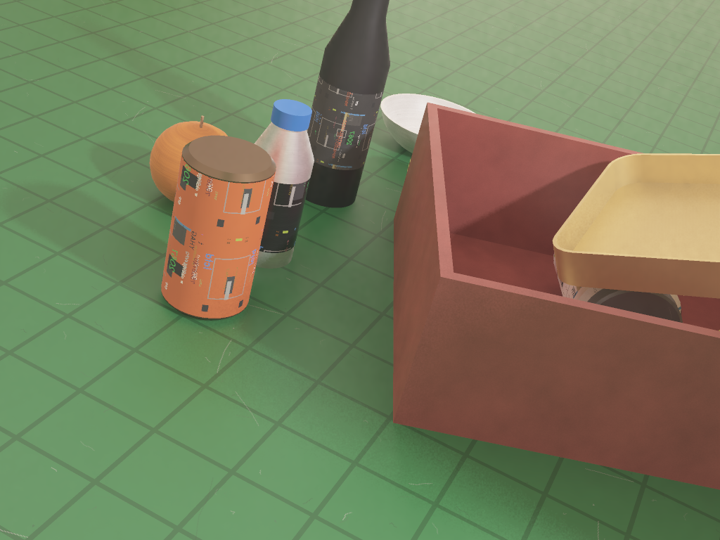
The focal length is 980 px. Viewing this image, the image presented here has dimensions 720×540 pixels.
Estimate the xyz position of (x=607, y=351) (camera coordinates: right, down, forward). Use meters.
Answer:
(0.160, 0.053, 0.631)

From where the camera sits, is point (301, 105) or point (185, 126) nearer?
point (301, 105)

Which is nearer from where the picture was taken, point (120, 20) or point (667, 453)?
point (667, 453)

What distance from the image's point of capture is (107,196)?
83.5 centimetres

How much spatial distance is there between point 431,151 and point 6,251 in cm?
33.3

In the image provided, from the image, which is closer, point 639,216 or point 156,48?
point 639,216

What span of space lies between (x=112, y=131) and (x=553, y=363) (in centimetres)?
51.5

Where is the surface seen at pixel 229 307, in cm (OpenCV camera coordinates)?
(-9.5, 2.7, 71.3)

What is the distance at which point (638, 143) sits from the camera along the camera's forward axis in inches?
49.93

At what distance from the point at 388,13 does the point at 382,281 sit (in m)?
0.796

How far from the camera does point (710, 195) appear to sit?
0.811 m

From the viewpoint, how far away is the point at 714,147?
1.325 metres

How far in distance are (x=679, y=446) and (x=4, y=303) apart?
47.6 cm

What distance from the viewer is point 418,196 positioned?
2.577 ft

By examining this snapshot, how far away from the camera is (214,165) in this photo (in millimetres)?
659

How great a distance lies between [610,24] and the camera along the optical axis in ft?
5.837

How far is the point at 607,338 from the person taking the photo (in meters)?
0.626
